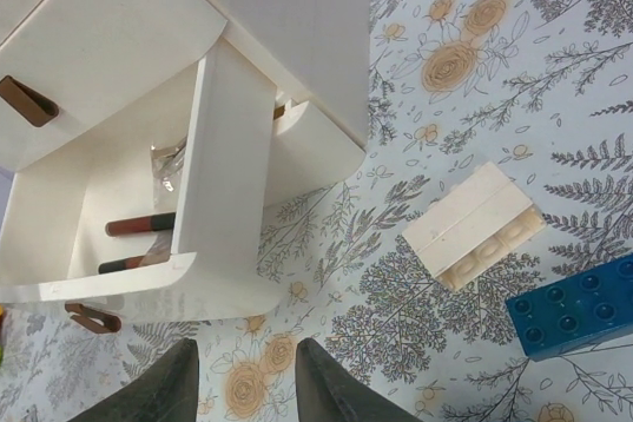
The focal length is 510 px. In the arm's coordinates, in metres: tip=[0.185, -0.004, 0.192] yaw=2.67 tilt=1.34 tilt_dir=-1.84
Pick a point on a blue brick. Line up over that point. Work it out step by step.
Blue brick: at (602, 304)
Spot straight below the gripper: (474, 418)
Error right in the image ≈ 0.074 m
Error up in the image ≈ 0.044 m
Image right, in the arm's axes = (cos(yaw), sin(yaw)) = (cos(2.67), sin(2.67)) = (-0.891, 0.454)
Image up, in the arm's axes = (-sin(yaw), cos(yaw)) = (-0.454, -0.891)
Move = error right × image right + error up × image up = 0.074 × (-0.891, 0.454) + 0.044 × (-0.454, -0.891) = (-0.086, -0.006) m
Target = tip + move = (0.185, -0.004) + (-0.086, -0.006) = (0.099, -0.010) m
Distance to move = √((-0.086)² + (-0.006)²) = 0.086 m
Lined up before the move (within 0.02 m)? 0.086 ≥ 0.02, so no
